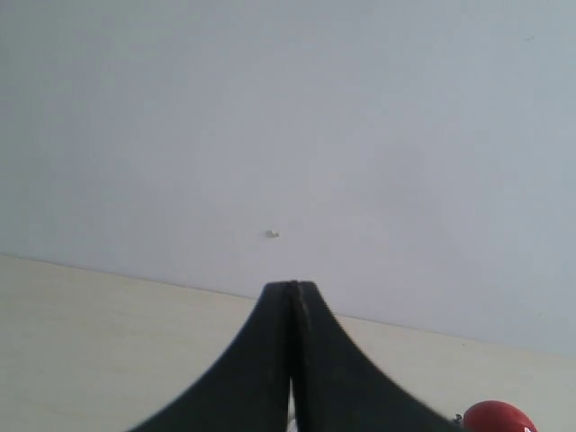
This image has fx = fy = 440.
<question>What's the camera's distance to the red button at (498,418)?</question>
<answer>Roughly 511 mm from the viewpoint.</answer>
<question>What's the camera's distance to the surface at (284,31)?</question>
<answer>Roughly 592 mm from the viewpoint.</answer>
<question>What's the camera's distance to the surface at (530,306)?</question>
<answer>Roughly 815 mm from the viewpoint.</answer>
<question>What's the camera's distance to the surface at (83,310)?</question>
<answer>Roughly 599 mm from the viewpoint.</answer>
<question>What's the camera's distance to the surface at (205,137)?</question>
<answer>Roughly 634 mm from the viewpoint.</answer>
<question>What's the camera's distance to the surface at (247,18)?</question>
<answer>Roughly 581 mm from the viewpoint.</answer>
